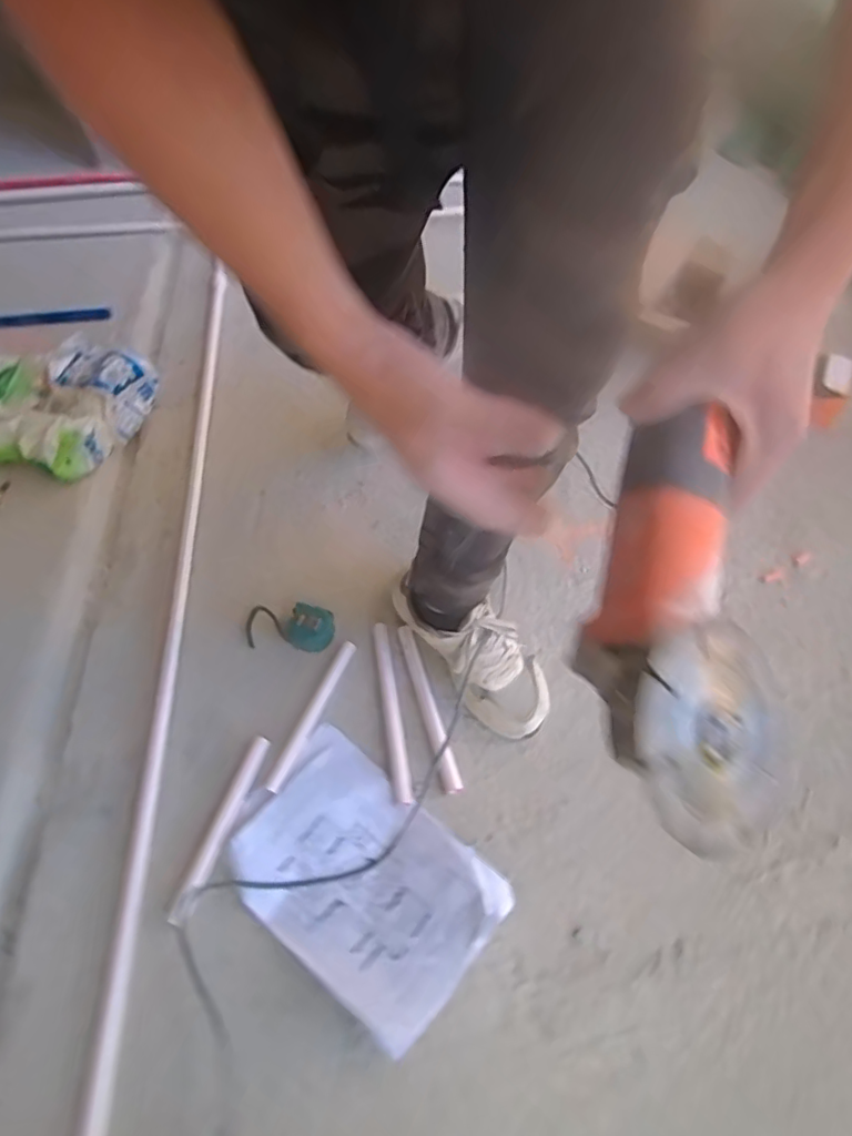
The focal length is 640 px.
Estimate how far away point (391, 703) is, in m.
0.857
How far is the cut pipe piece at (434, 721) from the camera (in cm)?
86.8
